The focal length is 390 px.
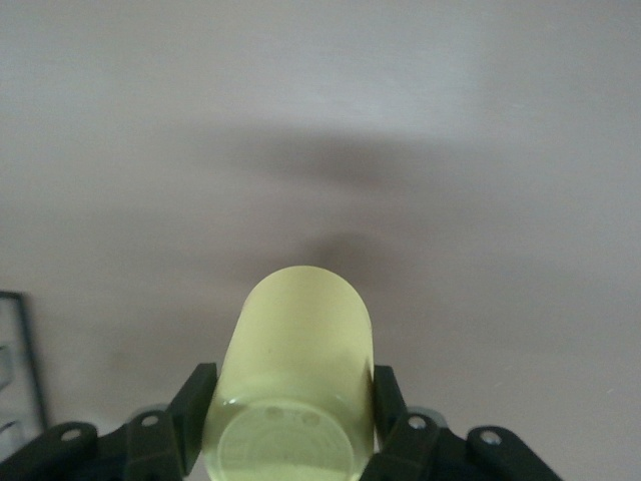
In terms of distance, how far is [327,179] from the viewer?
1.009ft

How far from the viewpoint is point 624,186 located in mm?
289

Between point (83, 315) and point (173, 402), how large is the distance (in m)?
0.299

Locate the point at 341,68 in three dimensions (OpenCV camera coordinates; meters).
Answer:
(0.013, -0.127, 0.284)

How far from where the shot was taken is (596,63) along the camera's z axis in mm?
268

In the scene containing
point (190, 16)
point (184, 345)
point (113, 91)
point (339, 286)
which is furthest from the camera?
point (184, 345)

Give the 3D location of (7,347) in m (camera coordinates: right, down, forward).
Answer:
(-0.315, 0.105, 0.383)

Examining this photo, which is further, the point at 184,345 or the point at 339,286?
the point at 184,345

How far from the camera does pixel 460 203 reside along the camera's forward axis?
30.3cm

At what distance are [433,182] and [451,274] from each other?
0.078 m

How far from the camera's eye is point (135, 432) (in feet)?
0.354

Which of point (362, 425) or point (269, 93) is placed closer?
point (362, 425)

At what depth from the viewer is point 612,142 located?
281 millimetres

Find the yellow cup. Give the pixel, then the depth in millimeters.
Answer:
[292,375], 118 millimeters

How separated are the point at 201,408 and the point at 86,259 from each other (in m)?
0.276

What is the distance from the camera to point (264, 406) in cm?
11.4

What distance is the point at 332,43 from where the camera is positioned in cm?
28.0

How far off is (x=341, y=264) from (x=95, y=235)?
21.7 centimetres
